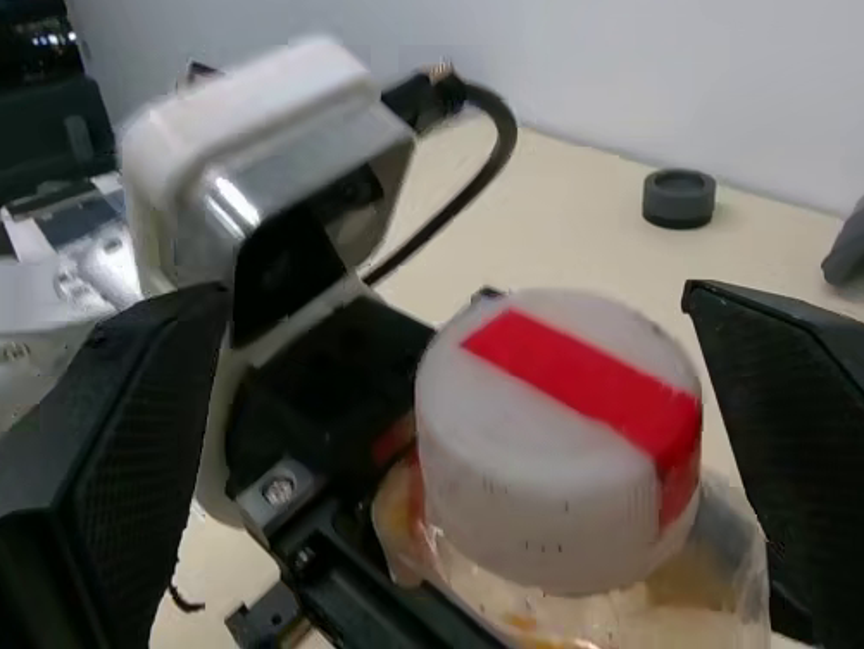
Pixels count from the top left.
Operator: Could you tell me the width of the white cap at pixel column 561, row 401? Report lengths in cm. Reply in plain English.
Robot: From the image, the width of the white cap at pixel column 561, row 401 is estimated at 3.5 centimeters.
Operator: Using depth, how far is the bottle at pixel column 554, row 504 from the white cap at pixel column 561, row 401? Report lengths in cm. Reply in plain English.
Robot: The distance separating the bottle at pixel column 554, row 504 and the white cap at pixel column 561, row 401 is roughly 1.3 centimeters.
